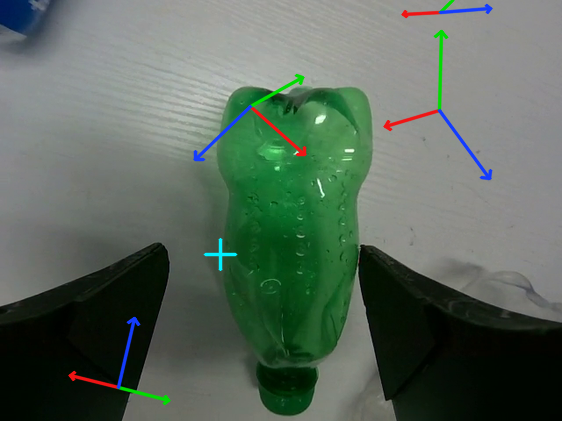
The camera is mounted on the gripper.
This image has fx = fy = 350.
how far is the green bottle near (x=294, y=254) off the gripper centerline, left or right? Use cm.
right: 1.3

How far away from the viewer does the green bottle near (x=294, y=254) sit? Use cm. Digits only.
12.8

